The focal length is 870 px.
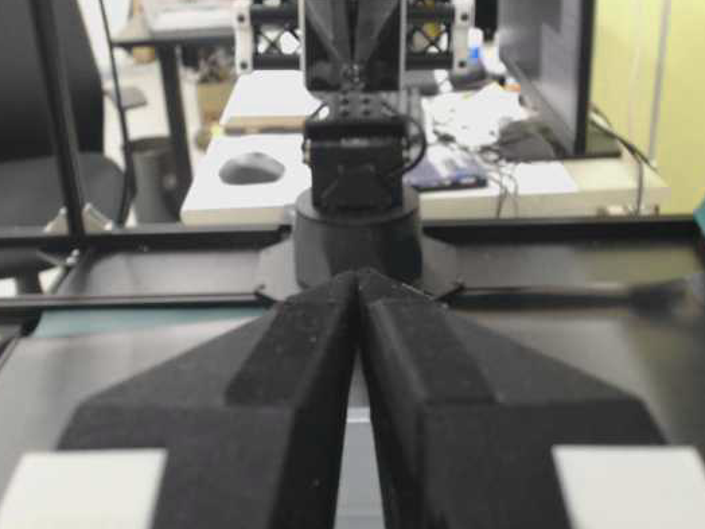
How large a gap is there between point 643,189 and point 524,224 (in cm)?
32.8

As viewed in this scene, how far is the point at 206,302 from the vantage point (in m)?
0.702

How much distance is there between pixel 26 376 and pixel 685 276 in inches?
21.36

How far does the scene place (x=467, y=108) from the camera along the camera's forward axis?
1.352m

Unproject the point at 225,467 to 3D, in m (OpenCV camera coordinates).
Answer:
(-0.011, 0.018, 0.078)

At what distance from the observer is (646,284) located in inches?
29.02

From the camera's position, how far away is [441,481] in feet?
0.256

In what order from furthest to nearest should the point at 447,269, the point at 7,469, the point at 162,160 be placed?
the point at 162,160 → the point at 447,269 → the point at 7,469

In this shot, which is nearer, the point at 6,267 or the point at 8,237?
the point at 8,237

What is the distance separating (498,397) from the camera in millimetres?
88

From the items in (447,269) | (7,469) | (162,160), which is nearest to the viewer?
(7,469)

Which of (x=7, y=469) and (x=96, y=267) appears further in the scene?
(x=96, y=267)

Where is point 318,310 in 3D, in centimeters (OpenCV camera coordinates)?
(-0.5, 0.7, 12.5)

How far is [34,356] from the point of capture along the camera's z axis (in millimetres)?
642

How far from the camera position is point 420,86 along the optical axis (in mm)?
1447

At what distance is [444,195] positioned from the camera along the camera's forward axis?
105.9 centimetres

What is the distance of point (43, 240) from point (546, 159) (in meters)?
0.664

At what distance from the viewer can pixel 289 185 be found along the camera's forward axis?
104.1cm

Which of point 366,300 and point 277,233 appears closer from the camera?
point 366,300

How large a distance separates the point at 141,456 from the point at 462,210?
975 mm

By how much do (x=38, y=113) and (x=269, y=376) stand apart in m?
1.533

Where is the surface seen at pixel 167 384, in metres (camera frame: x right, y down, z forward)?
(-0.019, 0.013, 0.092)
